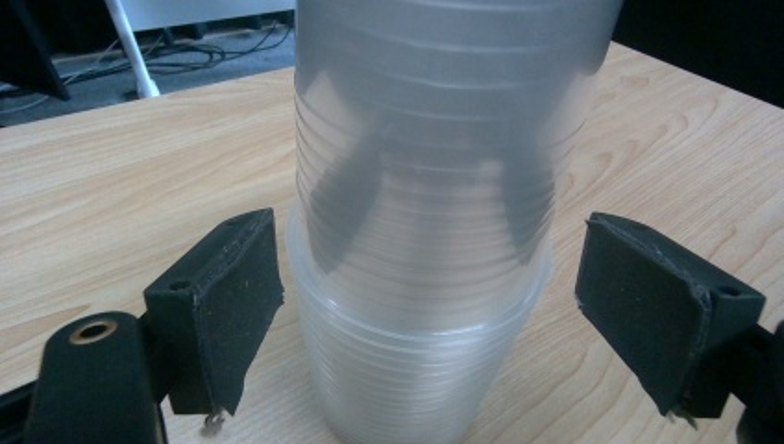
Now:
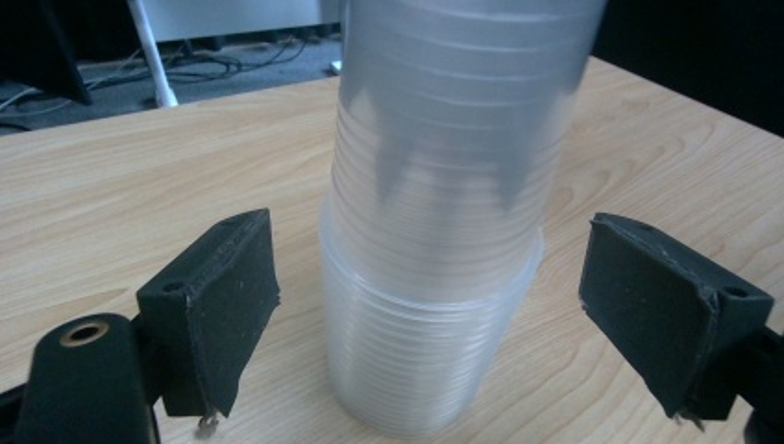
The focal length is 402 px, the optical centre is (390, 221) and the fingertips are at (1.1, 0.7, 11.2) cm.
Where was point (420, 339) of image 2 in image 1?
[411, 371]
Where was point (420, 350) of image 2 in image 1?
[411, 382]
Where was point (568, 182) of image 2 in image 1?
[568, 166]
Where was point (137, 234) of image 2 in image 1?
[102, 242]
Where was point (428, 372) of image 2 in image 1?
[421, 402]
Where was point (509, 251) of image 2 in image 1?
[515, 267]
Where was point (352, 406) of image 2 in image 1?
[341, 431]
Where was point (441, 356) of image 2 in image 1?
[435, 385]
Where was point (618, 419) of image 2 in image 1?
[633, 428]
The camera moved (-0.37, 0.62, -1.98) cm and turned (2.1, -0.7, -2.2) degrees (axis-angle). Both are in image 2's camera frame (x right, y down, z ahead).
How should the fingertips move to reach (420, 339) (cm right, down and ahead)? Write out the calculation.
Match in image 1: (411, 371)
Lens distortion: small
Corrected for the turn = (411, 371) rotated by (-2.1, 0.7, 2.2) degrees = (410, 389)
Disparity in y = 389 - 339 = 50 px
Pixels from centre = 389 - 221 = 168 px
Depth = (focal length × move down - pixels from centre × move ahead) / disparity = (402 × 0.62 - 168 × (-1.98)) / 50 = (249.24 - (-332.64)) / 50 = 581.88 / 50 = 11.6 cm
Right of the camera = (x - centre x) × depth / focal length = (420 - 390) × 11.6 / 402 = 0.9 cm
Down from the camera = (y - centre y) × depth / focal length = (339 - 221) × 11.6 / 402 = 3.4 cm
Offset = (right, down, depth) - fingertips = (0.9, 3.4, 11.6) - (1.1, 0.7, 11.2) = (-0.2, 2.7, 0.4) cm
Between the fingers? no
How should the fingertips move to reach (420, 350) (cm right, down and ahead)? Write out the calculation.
Match in image 1: (411, 382)
Lens distortion: small
Corrected for the turn = (411, 382) rotated by (-2.1, 0.7, 2.2) degrees = (410, 400)
Disparity in y = 400 - 350 = 50 px
Pixels from centre = 400 - 221 = 179 px
Depth = (focal length × move down - pixels from centre × move ahead) / disparity = (402 × 0.62 - 179 × (-1.98)) / 50 = (249.24 - (-354.42)) / 50 = 603.66 / 50 = 12.1 cm
Right of the camera = (x - centre x) × depth / focal length = (420 - 390) × 12.1 / 402 = 0.9 cm
Down from the camera = (y - centre y) × depth / focal length = (350 - 221) × 12.1 / 402 = 3.9 cm
Offset = (right, down, depth) - fingertips = (0.9, 3.9, 12.1) - (1.1, 0.7, 11.2) = (-0.2, 3.2, 0.9) cm
Between the fingers? no
